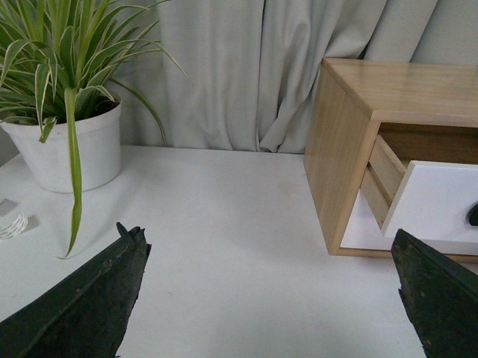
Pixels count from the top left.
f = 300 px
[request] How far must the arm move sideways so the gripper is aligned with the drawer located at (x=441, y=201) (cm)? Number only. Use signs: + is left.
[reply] -15.9
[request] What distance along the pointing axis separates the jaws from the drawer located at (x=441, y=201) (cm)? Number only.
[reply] 12.7
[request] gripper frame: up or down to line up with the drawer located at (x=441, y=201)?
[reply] down
